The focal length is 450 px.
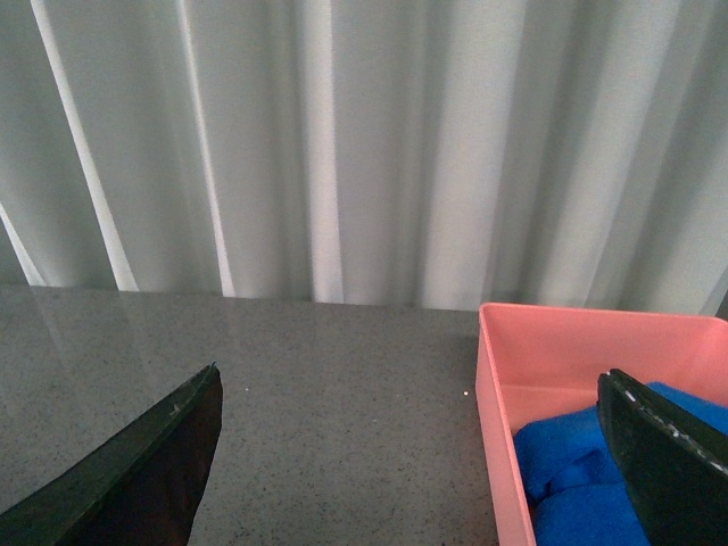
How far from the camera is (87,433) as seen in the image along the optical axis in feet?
1.487

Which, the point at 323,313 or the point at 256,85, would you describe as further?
the point at 323,313

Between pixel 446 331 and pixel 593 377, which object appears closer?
pixel 593 377

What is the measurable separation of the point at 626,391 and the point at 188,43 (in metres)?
0.559

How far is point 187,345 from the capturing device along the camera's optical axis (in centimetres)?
57.6

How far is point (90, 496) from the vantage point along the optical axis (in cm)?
6.3

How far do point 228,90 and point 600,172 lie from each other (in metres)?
0.449

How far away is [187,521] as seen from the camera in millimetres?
85

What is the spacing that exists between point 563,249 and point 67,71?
2.117ft

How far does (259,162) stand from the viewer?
1.940ft

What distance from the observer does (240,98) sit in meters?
0.545

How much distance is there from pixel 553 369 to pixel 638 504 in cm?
44.3

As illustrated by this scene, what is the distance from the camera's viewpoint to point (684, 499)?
0.076 metres

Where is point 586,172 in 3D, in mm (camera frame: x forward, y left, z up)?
(533, -263, 126)

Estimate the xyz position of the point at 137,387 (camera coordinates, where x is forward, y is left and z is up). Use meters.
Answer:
(0.511, 0.258, -0.124)

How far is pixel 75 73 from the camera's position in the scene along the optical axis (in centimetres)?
52.9

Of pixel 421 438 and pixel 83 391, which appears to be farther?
pixel 83 391

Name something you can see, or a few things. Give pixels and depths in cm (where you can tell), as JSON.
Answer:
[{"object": "blue towel", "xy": [576, 478], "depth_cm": 33.8}, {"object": "pink bin", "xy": [569, 348]}]
